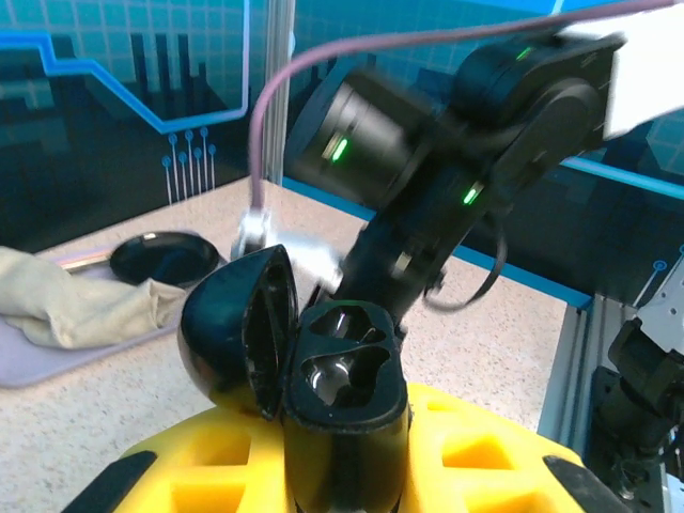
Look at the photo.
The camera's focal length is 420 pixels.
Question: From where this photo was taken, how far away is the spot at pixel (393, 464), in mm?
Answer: About 60 millimeters.

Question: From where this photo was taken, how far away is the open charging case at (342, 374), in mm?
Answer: About 73 millimeters.

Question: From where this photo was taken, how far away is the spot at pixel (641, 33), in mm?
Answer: About 205 millimeters.

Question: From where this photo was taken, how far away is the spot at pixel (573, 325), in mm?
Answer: About 662 millimeters.

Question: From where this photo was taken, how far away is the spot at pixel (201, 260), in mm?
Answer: About 633 millimeters.

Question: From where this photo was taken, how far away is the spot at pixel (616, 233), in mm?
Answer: About 680 millimeters.

